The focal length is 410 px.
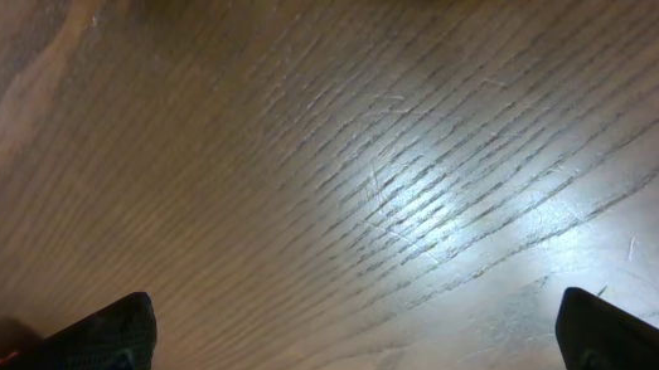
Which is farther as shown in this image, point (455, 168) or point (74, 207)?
point (74, 207)

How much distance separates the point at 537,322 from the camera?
173 millimetres

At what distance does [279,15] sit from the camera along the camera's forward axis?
12.9cm

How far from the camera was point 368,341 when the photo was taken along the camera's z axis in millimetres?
196

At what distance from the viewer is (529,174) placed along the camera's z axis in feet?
0.459

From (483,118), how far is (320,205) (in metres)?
0.069

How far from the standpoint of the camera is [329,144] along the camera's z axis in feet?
0.487

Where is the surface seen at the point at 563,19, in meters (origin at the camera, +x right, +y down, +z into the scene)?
(0.069, -0.049, 0.114)

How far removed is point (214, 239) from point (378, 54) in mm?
106

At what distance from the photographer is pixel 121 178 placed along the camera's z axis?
173 mm

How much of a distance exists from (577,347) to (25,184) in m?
0.213

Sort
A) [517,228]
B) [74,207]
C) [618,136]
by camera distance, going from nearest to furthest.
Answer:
1. [618,136]
2. [517,228]
3. [74,207]

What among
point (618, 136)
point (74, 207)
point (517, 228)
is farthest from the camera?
point (74, 207)

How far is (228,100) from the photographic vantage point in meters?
0.147

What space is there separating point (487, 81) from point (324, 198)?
7.3 centimetres

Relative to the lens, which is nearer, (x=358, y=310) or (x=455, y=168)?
(x=455, y=168)

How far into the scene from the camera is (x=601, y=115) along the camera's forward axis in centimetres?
12.6

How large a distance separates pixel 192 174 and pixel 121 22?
0.059 metres

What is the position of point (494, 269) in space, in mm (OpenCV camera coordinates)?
(67, 34, 163)

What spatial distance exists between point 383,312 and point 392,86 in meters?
0.104

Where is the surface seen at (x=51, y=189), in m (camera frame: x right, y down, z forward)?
(-0.120, 0.002, 0.183)

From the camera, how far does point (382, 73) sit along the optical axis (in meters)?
0.132

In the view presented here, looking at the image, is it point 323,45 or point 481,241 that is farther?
point 481,241
